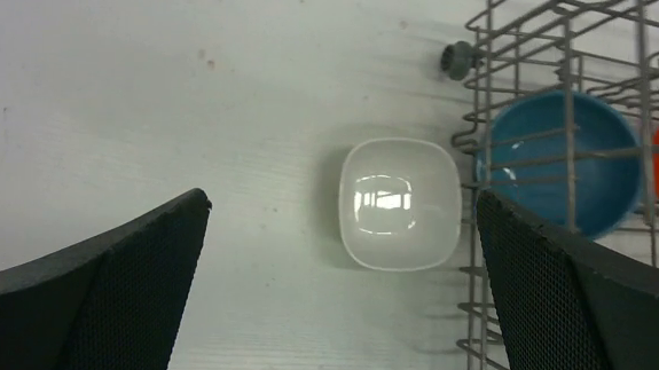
| the white squarish bowl @ column 398, row 187 est. width | 0.102 metres |
| far object the white squarish bowl @ column 398, row 187 vs the blue bowl @ column 610, row 183 | the white squarish bowl |
